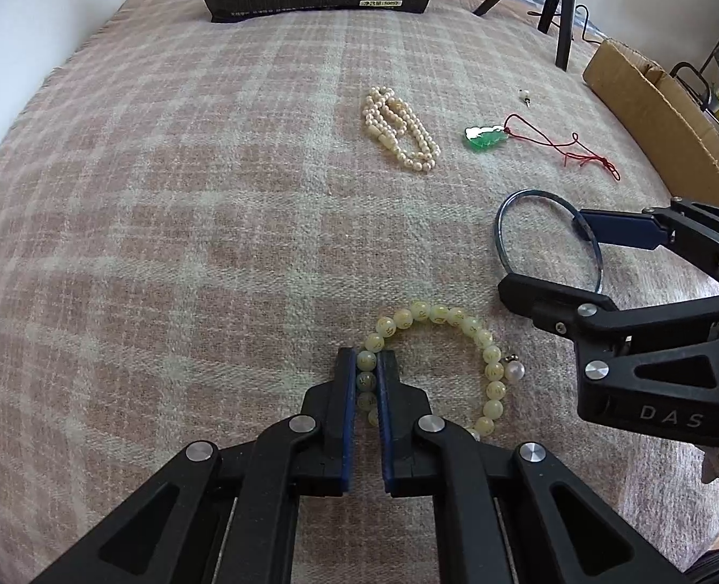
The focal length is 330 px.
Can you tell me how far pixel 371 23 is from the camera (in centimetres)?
22.6

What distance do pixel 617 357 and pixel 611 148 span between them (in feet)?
0.738

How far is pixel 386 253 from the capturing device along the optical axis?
0.137m

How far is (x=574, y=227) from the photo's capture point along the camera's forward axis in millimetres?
153

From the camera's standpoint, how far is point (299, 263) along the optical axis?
0.433 ft

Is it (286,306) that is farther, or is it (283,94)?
(283,94)

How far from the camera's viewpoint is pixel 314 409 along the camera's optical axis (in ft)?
0.290

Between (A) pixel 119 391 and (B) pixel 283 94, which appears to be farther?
(B) pixel 283 94

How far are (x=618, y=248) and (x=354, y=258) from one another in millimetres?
159

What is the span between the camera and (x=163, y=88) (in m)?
0.171

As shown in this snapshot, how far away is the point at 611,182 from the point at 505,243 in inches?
4.90

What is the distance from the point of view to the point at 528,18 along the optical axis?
0.313 m

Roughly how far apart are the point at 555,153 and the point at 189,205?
8.61 inches

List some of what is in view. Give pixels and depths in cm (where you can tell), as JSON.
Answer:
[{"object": "loose pearl earring", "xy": [514, 371], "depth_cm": 12.2}, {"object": "plaid blanket", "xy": [172, 206], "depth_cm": 13.6}, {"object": "yellow bead bracelet", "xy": [445, 316]}]

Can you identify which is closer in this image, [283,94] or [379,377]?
[379,377]

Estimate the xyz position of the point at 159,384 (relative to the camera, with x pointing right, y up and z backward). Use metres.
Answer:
(-0.078, -0.037, -0.109)

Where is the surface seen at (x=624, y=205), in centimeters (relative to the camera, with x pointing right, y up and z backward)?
(18.3, 5.7, -16.7)

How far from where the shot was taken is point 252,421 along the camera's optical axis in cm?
10.9
